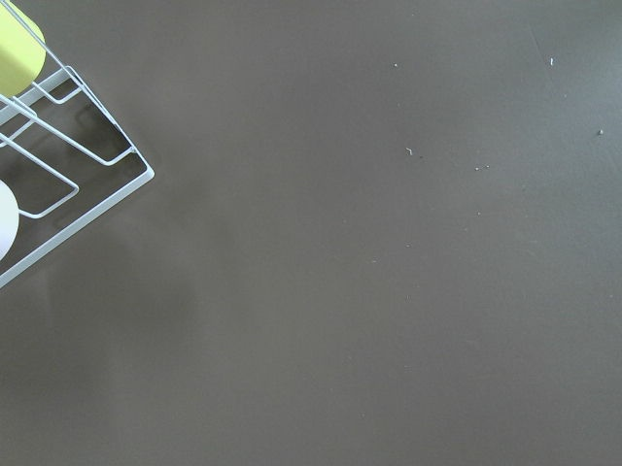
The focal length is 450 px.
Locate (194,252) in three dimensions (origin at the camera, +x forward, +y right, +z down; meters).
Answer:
(0.381, -0.098, 0.015)

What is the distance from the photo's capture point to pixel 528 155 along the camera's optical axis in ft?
1.323

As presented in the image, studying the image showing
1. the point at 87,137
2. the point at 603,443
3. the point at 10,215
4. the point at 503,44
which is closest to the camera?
the point at 10,215

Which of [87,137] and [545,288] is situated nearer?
[545,288]

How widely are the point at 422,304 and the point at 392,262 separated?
0.042m

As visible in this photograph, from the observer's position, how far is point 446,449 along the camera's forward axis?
34.7cm

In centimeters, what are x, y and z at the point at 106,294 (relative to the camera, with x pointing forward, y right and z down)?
(37.2, -16.9, 4.9)

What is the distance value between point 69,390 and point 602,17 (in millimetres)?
586

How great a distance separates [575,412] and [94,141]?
460 mm

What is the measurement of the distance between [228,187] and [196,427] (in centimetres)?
19.6

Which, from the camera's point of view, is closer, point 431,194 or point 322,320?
point 322,320

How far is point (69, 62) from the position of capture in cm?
42.1

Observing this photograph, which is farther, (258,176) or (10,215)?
(258,176)

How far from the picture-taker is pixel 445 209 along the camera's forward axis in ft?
1.284

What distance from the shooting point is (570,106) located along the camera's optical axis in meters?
0.415

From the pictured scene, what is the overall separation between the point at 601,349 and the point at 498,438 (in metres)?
0.112

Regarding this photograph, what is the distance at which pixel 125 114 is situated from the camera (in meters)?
0.410

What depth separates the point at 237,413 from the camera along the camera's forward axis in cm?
35.2

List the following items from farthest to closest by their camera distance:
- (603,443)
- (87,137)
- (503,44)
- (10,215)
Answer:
1. (503,44)
2. (87,137)
3. (603,443)
4. (10,215)

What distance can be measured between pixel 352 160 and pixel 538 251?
0.177m

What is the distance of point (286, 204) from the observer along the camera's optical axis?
39.1 cm

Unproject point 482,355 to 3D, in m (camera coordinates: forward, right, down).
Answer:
(0.363, 0.137, 0.097)

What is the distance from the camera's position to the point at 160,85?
0.416m
